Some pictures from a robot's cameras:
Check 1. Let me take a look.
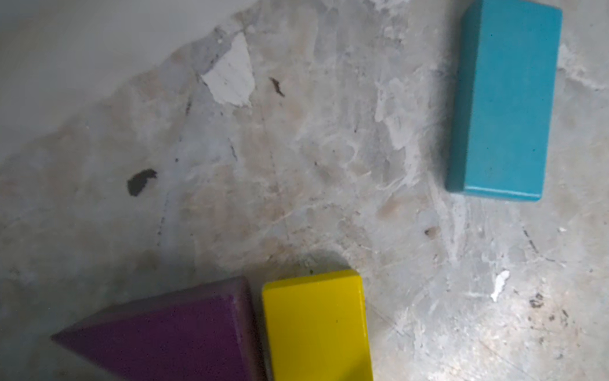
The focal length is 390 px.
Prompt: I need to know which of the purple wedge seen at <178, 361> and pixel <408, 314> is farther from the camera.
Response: pixel <408, 314>

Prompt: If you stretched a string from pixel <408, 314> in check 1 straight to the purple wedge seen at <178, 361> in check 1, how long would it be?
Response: 3 inches

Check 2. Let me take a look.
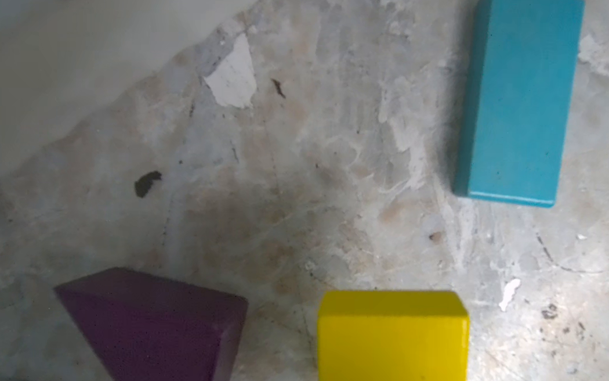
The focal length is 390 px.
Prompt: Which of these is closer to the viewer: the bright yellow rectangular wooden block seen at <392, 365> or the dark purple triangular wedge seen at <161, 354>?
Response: the bright yellow rectangular wooden block

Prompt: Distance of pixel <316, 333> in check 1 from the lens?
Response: 5 inches

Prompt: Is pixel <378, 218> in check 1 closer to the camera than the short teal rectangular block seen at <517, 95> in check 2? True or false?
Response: false

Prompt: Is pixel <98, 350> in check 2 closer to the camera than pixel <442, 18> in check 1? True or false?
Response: true

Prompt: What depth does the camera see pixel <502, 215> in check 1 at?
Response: 5 inches

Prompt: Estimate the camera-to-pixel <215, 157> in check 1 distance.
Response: 5 inches

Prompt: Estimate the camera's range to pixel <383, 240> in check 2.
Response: 5 inches

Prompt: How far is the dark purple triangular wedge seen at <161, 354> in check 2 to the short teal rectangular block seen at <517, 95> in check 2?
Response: 5 inches

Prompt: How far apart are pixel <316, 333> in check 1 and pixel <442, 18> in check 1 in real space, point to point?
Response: 4 inches

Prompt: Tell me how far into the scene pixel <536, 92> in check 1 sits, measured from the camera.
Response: 5 inches

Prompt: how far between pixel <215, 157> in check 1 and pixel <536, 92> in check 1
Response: 4 inches

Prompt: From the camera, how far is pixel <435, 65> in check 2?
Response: 5 inches

